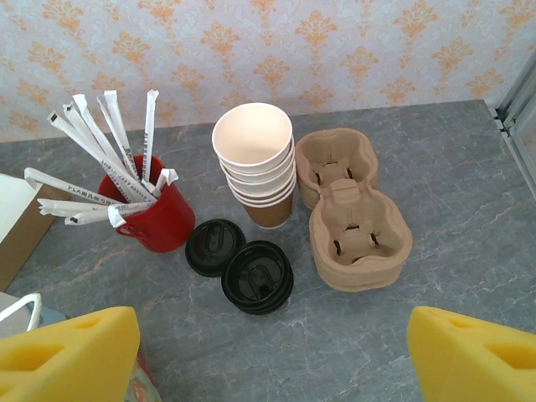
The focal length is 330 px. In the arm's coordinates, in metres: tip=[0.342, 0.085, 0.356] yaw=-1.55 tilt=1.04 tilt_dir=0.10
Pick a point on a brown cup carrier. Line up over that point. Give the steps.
Brown cup carrier: at (362, 240)
Spot straight below the gripper: (310, 388)
Error right in the picture ≈ 0.074 m
Error up in the picture ≈ 0.154 m
Picture right, in the arm's axes = (cos(yaw), sin(yaw)) = (cos(-1.55), sin(-1.55)) = (0.021, -1.000)
Picture up, in the arm's axes = (-sin(yaw), cos(yaw)) = (1.000, 0.021)
Move = error right · picture right + error up · picture up = 0.074 · (0.021, -1.000) + 0.154 · (1.000, 0.021) = (0.156, -0.071) m
Goal = tip + move = (0.342, 0.085) + (0.156, -0.071) = (0.498, 0.014) m
Distance to move = √(0.156² + (-0.071)²) = 0.171 m
Already lined up (within 0.02 m)? 0.171 ≥ 0.02, so no
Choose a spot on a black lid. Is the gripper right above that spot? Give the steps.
Black lid: at (216, 239)
Spot straight below the gripper: (310, 388)
Error right in the picture ≈ -0.125 m
Error up in the picture ≈ 0.190 m
Picture right, in the arm's axes = (cos(yaw), sin(yaw)) = (cos(-1.55), sin(-1.55)) = (0.021, -1.000)
Picture up, in the arm's axes = (-sin(yaw), cos(yaw)) = (1.000, 0.021)
Move = error right · picture right + error up · picture up = -0.125 · (0.021, -1.000) + 0.190 · (1.000, 0.021) = (0.187, 0.129) m
Goal = tip + move = (0.342, 0.085) + (0.187, 0.129) = (0.529, 0.214) m
Distance to move = √(0.187² + 0.129²) = 0.227 m
Lined up (within 0.02 m)? 0.227 ≥ 0.02, so no
